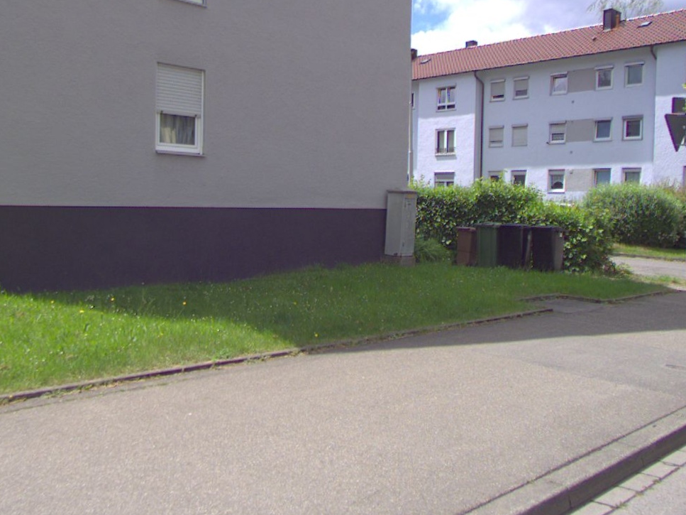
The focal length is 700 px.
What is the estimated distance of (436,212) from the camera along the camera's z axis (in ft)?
62.5

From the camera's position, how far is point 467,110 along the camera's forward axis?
143 ft

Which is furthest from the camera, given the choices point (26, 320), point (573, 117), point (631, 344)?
point (573, 117)

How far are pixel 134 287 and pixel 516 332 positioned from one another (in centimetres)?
530

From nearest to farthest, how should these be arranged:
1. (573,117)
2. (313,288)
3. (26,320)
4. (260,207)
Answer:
(26,320) < (313,288) < (260,207) < (573,117)

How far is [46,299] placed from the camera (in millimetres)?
8346

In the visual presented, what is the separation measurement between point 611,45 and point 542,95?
4.63 meters

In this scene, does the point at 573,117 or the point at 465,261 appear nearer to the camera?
the point at 465,261

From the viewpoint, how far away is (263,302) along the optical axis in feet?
30.2

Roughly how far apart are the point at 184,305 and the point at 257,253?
13.4 ft

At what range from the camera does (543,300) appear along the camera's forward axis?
10.9m

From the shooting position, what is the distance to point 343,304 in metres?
8.93

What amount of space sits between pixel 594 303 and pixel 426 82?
36.5 m

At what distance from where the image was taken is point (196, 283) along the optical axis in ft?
34.9

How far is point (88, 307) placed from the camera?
7.91 meters

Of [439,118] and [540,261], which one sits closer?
[540,261]

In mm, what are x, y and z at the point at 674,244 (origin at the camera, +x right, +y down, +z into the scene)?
(10223, -428, 23737)

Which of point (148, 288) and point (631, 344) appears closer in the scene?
point (631, 344)

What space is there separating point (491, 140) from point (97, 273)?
36.1m

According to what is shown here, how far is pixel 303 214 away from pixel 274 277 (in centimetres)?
173

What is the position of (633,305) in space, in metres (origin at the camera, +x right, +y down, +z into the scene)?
(4.23, 0.65, 11.17)

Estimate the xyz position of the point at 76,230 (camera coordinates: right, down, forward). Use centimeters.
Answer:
(-396, -37, 1007)

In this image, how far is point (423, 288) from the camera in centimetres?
1092
